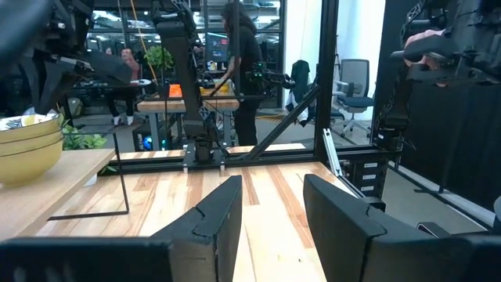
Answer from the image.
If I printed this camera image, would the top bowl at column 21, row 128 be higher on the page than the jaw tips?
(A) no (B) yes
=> (B) yes
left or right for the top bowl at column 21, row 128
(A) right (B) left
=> (B) left
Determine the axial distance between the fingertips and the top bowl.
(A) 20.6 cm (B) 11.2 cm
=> (A) 20.6 cm
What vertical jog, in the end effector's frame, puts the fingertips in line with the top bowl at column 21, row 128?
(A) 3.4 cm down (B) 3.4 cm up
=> (A) 3.4 cm down
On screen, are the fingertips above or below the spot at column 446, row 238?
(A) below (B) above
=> (B) above
